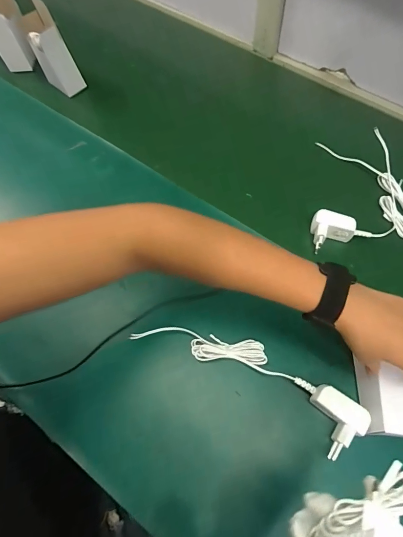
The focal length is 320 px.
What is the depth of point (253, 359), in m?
0.35
